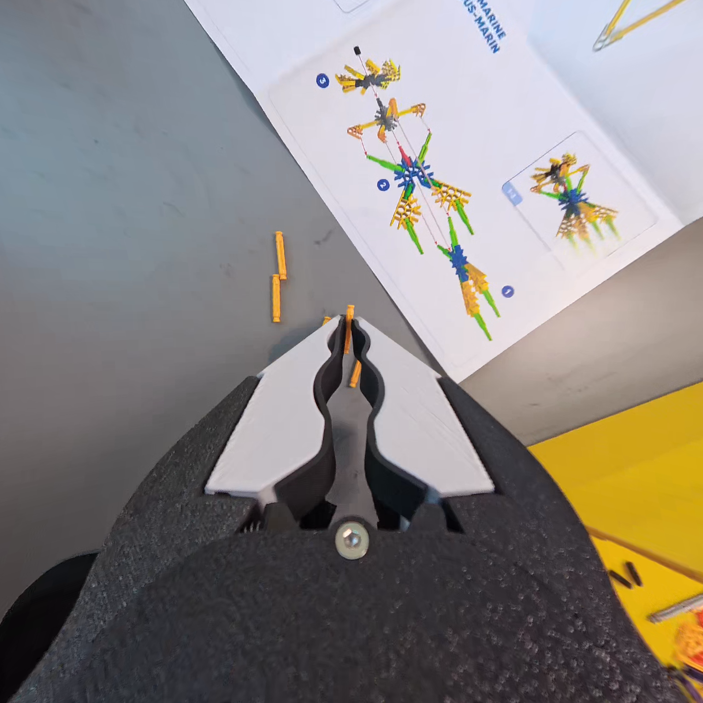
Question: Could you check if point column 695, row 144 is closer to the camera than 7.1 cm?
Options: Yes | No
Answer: No

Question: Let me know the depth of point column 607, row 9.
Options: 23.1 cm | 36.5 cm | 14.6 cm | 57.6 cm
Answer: 14.6 cm

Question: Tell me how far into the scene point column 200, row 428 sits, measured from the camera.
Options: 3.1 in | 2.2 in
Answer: 3.1 in

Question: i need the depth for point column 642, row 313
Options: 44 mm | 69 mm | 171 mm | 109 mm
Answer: 171 mm

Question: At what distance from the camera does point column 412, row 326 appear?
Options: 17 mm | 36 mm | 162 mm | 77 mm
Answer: 162 mm

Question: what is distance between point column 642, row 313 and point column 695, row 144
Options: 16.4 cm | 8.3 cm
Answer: 8.3 cm

